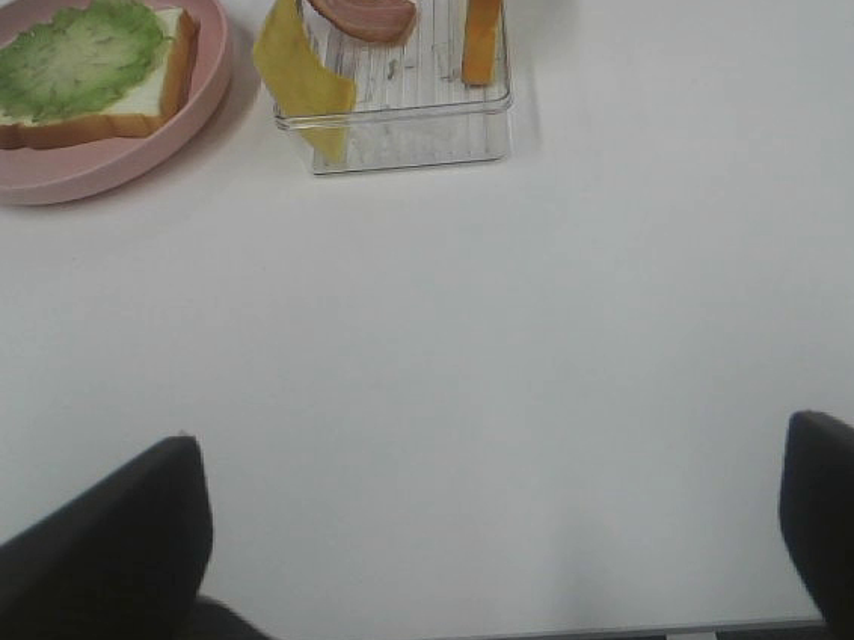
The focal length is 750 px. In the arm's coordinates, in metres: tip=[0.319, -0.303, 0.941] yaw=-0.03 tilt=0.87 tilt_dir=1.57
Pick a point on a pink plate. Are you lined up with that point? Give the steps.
Pink plate: at (68, 172)
Going straight down, the gripper lands at: (484, 609)
Error right in the picture ≈ -0.251 m
Error up in the picture ≈ 0.251 m
Picture right, in the arm's axes = (cos(yaw), sin(yaw)) = (cos(-0.03), sin(-0.03)) = (1.000, -0.030)
Picture up, in the arm's axes = (-sin(yaw), cos(yaw)) = (0.030, 1.000)
Move = error right * picture right + error up * picture up = -0.251 * (1.000, -0.030) + 0.251 * (0.030, 1.000) = (-0.243, 0.259) m
New position = tip + move = (0.319, -0.303) + (-0.243, 0.259) = (0.076, -0.044) m
Distance to move = sqrt((-0.243)^2 + 0.259^2) = 0.355 m
Lined up (within 0.02 m)? 0.355 >= 0.02, so no
